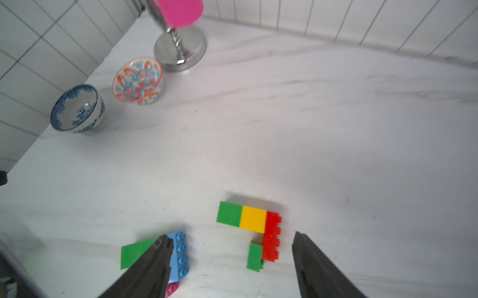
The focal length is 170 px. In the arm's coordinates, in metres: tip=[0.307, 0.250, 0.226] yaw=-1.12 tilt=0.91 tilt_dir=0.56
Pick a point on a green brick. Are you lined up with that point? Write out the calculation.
Green brick: at (229, 212)
Going straight down, the gripper lands at: (249, 236)
Offset right in the image ≈ -0.029 m
Offset up in the image ≈ 0.033 m
Image right, in the arm's axes = (cos(yaw), sin(yaw)) = (cos(-1.12), sin(-1.12)) = (0.436, -0.900)
Image up, in the arm's axes = (-sin(yaw), cos(yaw)) = (0.900, 0.436)
Move = offset right × image right + offset up × image up = -0.029 × (0.436, -0.900) + 0.033 × (0.900, 0.436) = (0.017, 0.040) m
New position = tip + move = (0.307, 0.250) + (0.017, 0.040) = (0.324, 0.290) m
Length of the move = √(0.017² + 0.040²) = 0.043 m
Lined up (within 0.02 m)? 0.043 ≥ 0.02, so no
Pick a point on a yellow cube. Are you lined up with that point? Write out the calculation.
Yellow cube: at (253, 216)
Going straight down, the gripper lands at: (249, 236)
Offset right in the image ≈ 0.008 m
Offset up in the image ≈ 0.027 m
Image right, in the arm's axes = (cos(yaw), sin(yaw)) = (cos(-1.12), sin(-1.12)) = (0.436, -0.900)
Image up, in the arm's axes = (-sin(yaw), cos(yaw)) = (0.900, 0.436)
Move = offset right × image right + offset up × image up = 0.008 × (0.436, -0.900) + 0.027 × (0.900, 0.436) = (0.028, 0.005) m
New position = tip + move = (0.307, 0.250) + (0.028, 0.005) = (0.335, 0.255) m
Length of the move = √(0.028² + 0.005²) = 0.028 m
Lined up (within 0.02 m)? 0.028 ≥ 0.02, so no
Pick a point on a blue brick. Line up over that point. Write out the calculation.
Blue brick: at (178, 264)
Going straight down, the gripper lands at: (249, 236)
Offset right in the image ≈ -0.110 m
Offset up in the image ≈ -0.037 m
Image right, in the arm's axes = (cos(yaw), sin(yaw)) = (cos(-1.12), sin(-1.12)) = (0.436, -0.900)
Image up, in the arm's axes = (-sin(yaw), cos(yaw)) = (0.900, 0.436)
Move = offset right × image right + offset up × image up = -0.110 × (0.436, -0.900) + (-0.037) × (0.900, 0.436) = (-0.081, 0.083) m
New position = tip + move = (0.307, 0.250) + (-0.081, 0.083) = (0.226, 0.333) m
Length of the move = √((-0.081)² + 0.083²) = 0.116 m
Lined up before the move (within 0.02 m)? 0.116 ≥ 0.02, so no
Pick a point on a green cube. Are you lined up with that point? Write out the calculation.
Green cube: at (133, 250)
Going straight down, the gripper lands at: (249, 236)
Offset right in the image ≈ -0.187 m
Offset up in the image ≈ -0.022 m
Image right, in the arm's axes = (cos(yaw), sin(yaw)) = (cos(-1.12), sin(-1.12)) = (0.436, -0.900)
Image up, in the arm's axes = (-sin(yaw), cos(yaw)) = (0.900, 0.436)
Move = offset right × image right + offset up × image up = -0.187 × (0.436, -0.900) + (-0.022) × (0.900, 0.436) = (-0.101, 0.159) m
New position = tip + move = (0.307, 0.250) + (-0.101, 0.159) = (0.206, 0.409) m
Length of the move = √((-0.101)² + 0.159²) = 0.188 m
Lined up (within 0.02 m)? 0.188 ≥ 0.02, so no
